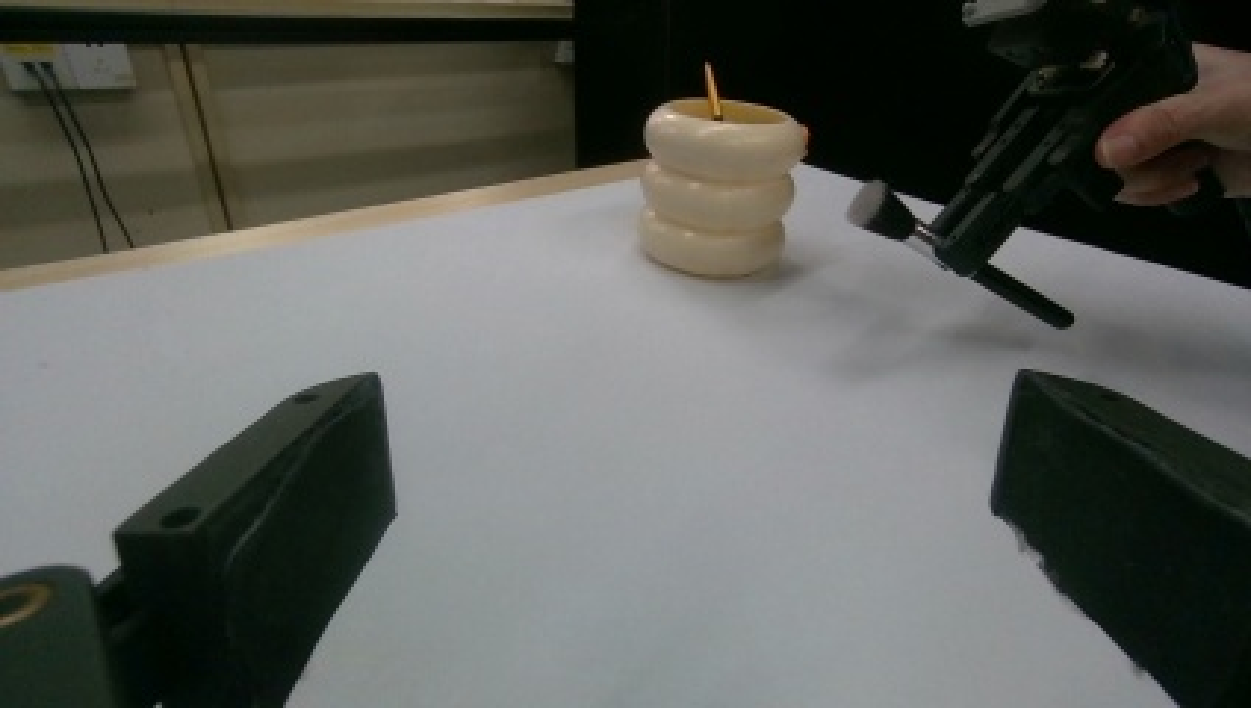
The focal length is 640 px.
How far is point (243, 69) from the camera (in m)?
1.317
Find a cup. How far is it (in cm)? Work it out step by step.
Location: (718, 184)
Endpoints: (640, 182), (793, 194)
Size in the image = √((793 − 640)² + (194 − 182)²) = 153 px
Actual size ≈ 9.9 cm
Depth = focal length × actual size ÷ size in the image = 640 × 9.9 ÷ 153 = 41.4 cm
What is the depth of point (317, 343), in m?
0.324
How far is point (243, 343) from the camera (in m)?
0.318
